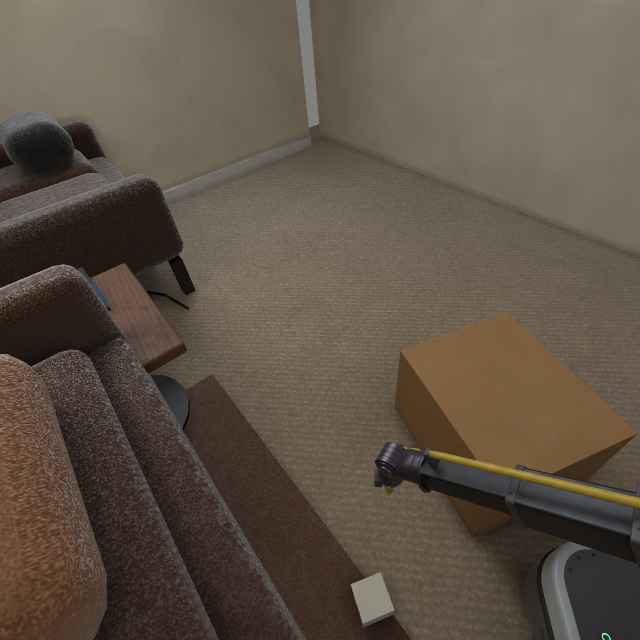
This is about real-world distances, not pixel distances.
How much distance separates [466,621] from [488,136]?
241.9 centimetres

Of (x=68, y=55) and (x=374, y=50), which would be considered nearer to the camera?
(x=68, y=55)

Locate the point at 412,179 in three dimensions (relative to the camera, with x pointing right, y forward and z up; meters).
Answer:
(0.692, 2.806, 1.051)

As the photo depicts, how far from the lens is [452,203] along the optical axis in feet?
8.274

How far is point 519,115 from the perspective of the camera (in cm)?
210.6

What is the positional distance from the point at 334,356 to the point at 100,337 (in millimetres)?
950

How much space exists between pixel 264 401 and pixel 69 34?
229.4cm

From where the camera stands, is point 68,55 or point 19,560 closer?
point 19,560

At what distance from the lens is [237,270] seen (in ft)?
7.252

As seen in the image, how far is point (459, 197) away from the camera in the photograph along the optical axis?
2568 millimetres

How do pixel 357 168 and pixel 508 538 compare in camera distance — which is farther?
pixel 357 168

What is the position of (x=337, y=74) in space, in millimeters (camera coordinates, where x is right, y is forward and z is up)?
(141, 3018, 1976)

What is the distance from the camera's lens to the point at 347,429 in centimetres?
144.7

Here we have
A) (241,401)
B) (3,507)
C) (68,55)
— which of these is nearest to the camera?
(3,507)

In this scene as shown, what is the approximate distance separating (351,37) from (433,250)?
1.797 m

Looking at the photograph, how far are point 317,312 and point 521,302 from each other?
1002mm

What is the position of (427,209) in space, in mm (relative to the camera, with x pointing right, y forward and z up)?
(716, 2497, 736)

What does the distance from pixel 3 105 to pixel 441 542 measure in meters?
2.956

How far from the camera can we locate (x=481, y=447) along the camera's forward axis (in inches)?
38.92

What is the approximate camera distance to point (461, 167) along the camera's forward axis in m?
2.557

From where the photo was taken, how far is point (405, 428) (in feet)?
4.688

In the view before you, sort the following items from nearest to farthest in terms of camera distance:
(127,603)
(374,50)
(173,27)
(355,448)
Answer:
(127,603) → (355,448) → (173,27) → (374,50)

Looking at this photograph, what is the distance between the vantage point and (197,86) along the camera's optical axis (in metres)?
2.603
